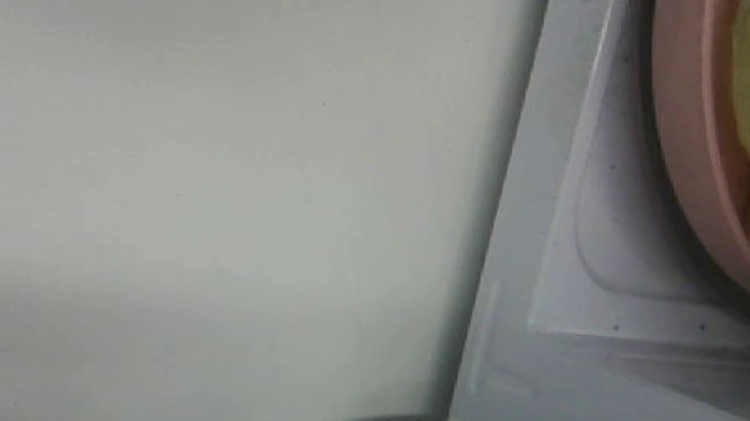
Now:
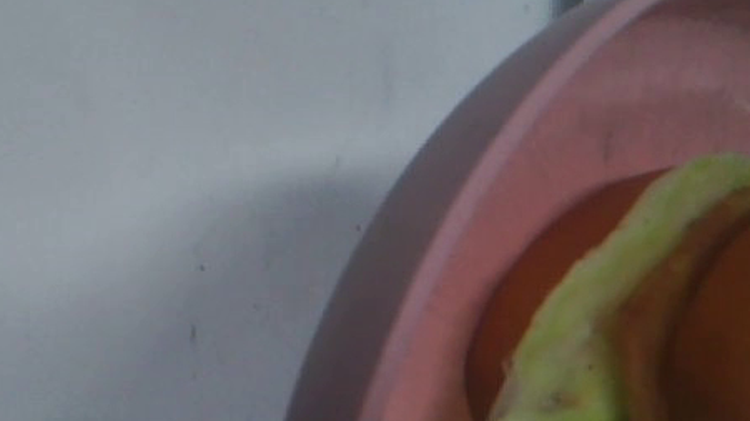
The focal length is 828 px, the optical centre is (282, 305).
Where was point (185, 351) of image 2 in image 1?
out of view
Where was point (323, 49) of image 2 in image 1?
out of view
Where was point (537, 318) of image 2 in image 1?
out of view
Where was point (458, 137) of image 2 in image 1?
moved
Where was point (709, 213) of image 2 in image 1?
out of view
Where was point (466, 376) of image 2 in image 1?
out of view
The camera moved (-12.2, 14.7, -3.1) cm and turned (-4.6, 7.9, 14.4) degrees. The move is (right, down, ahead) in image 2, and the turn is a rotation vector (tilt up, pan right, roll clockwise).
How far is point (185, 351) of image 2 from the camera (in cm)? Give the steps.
Match in image 1: out of view, so can't triangulate
Depth ~ 27.7 cm
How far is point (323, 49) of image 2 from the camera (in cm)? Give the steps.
Match in image 1: out of view, so can't triangulate
Depth ~ 28.8 cm
